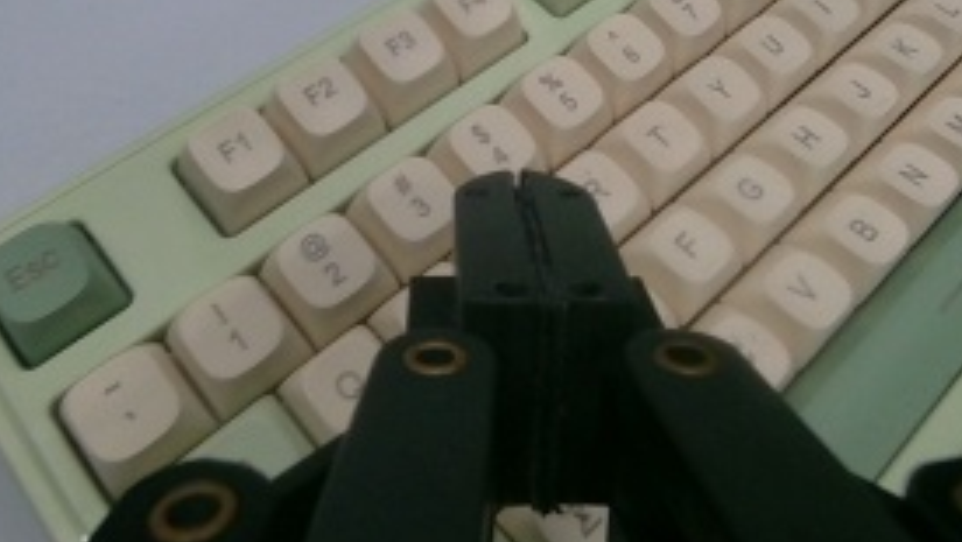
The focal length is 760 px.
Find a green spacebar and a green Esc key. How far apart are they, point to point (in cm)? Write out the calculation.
Green spacebar: pixel (883, 372), depth ≈ 12.8 cm
Green Esc key: pixel (47, 284), depth ≈ 12.1 cm
Offset in the image plane ≈ 13.9 cm
Depth offset = 12.8 − 12.1 = 0.7 cm
Total distance = √(offset in the image plane² + depth offset²) = √(13.9² + 0.7²) = 13.9 cm
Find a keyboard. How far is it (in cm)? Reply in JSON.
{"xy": [820, 36], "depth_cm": 16.7}
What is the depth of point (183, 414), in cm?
11.6
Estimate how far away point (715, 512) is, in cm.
5.1
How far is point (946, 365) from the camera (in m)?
0.13
